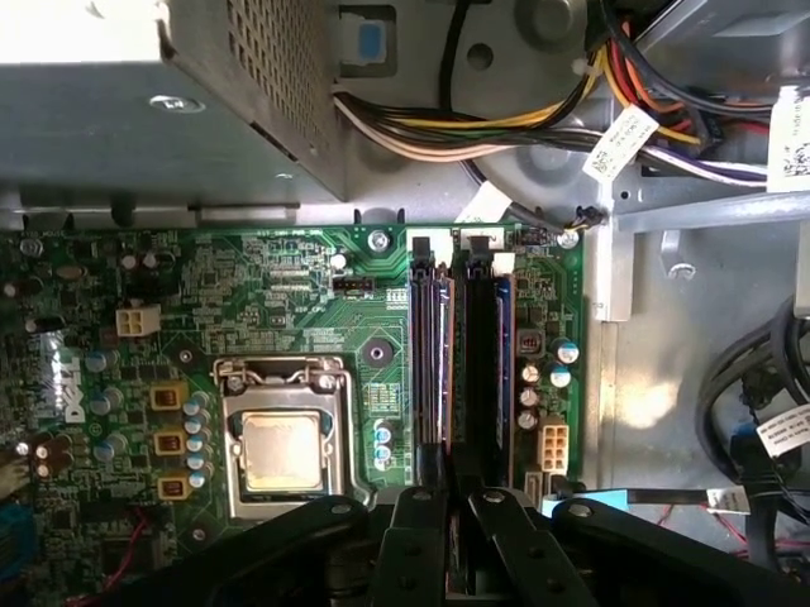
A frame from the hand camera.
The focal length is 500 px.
gripper aperture needed for the bare processor at (x=281, y=450)?
A. 3.1 cm B. 1.5 cm C. 6.3 cm D. 0.7 cm

A

I'd like the distance from the camera to the green main board at (x=292, y=291).
A. 19.3 cm B. 9.2 cm

A

